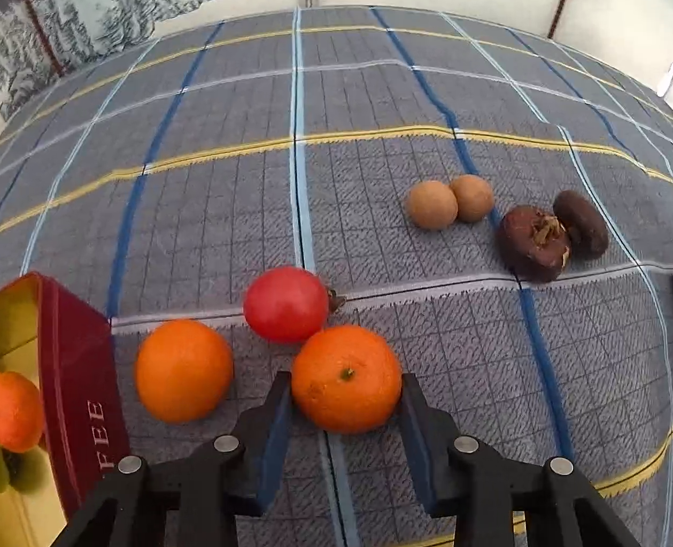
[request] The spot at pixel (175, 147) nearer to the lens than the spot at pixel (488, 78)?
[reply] yes
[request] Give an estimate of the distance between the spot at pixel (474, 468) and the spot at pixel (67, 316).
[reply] 153 mm
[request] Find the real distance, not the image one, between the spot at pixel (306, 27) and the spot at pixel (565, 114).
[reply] 296 mm
